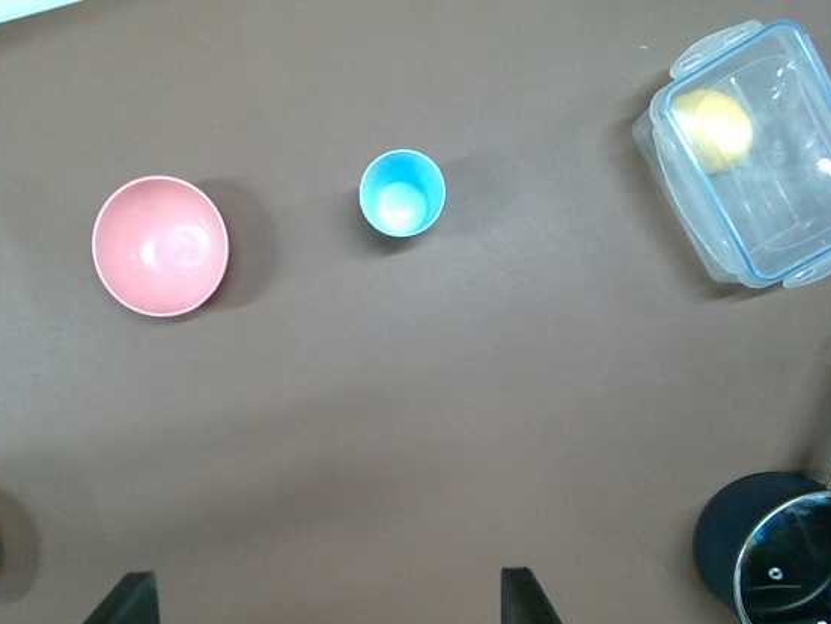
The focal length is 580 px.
### Does a 200 millimeters opening suffice to grasp the blue bowl near (402, 187) across its width? Return a boolean.
True

